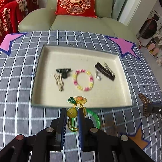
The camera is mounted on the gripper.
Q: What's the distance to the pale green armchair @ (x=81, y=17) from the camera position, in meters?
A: roughly 0.782 meters
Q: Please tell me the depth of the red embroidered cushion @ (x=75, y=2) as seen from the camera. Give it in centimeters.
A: roughly 72.0 centimeters
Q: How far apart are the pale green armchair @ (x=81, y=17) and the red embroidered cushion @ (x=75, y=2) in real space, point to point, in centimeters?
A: roughly 17.4 centimeters
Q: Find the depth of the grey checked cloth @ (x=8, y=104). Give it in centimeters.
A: roughly 20.8 centimeters
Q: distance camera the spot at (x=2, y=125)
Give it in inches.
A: roughly 6.9 inches
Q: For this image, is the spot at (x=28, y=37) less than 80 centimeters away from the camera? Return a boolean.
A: true
